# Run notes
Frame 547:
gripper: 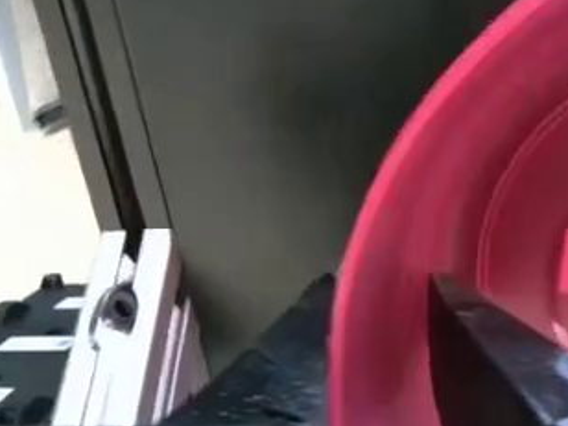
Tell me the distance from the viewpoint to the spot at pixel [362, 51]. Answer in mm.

108 mm from the camera.

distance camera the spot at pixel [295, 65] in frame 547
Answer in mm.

Roughly 113 mm.

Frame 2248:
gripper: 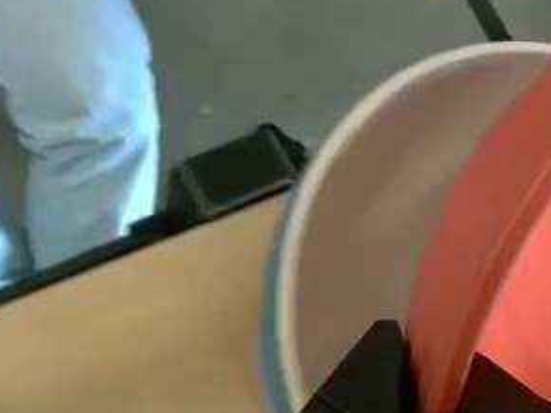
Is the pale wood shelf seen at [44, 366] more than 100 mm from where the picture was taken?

Yes.

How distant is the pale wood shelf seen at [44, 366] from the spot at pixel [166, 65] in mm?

Best guess: 983 mm.

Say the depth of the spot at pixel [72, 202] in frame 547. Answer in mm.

Approximately 1077 mm.

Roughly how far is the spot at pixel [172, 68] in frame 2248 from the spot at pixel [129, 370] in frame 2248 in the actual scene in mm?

Approximately 977 mm.

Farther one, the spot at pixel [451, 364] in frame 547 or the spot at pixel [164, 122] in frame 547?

the spot at pixel [164, 122] in frame 547

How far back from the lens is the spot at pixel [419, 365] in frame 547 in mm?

110 mm from the camera.

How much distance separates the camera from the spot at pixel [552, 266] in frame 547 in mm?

Around 118 mm.

